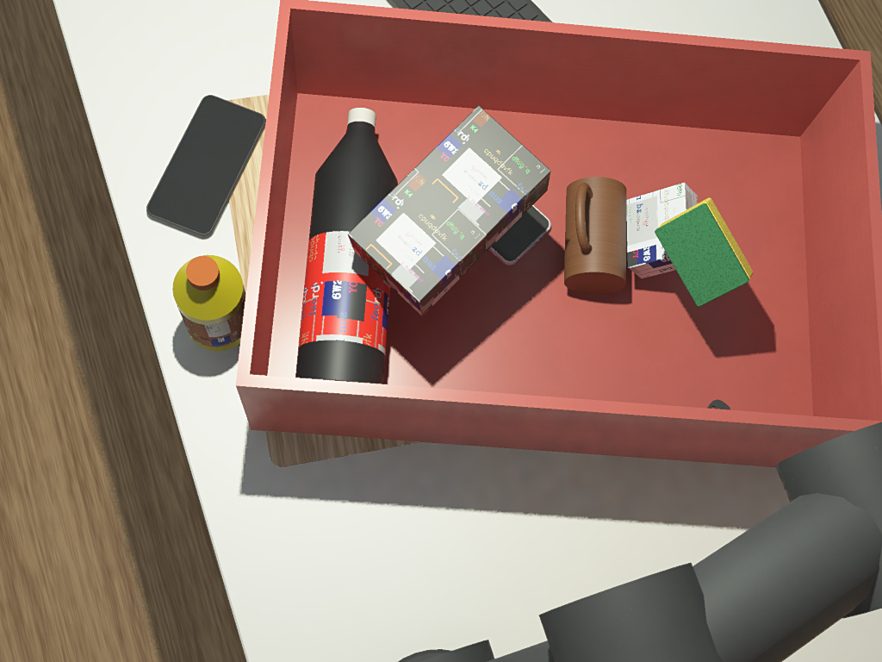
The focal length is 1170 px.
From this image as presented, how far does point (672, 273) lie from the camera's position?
128.0cm

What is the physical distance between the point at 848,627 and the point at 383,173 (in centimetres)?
65.9

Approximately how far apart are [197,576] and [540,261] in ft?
3.532

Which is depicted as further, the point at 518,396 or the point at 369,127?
the point at 369,127

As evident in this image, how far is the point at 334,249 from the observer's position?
116.8 cm

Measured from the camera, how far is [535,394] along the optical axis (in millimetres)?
1225

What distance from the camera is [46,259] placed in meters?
2.217

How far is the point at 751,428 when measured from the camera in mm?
1076

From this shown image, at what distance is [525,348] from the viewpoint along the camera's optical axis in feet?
4.069

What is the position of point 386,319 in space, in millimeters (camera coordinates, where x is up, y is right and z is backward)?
(12, -55, -1180)

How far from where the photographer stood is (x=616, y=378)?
1237 mm

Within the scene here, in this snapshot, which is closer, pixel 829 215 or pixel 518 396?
pixel 518 396

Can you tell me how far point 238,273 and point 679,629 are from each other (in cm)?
58.2

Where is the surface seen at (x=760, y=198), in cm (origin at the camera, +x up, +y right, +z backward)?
(14.9, 36.0, -131.6)

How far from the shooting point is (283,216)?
125.9 cm

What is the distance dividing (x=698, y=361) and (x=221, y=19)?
0.662m

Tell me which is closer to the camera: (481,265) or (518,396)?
(518,396)
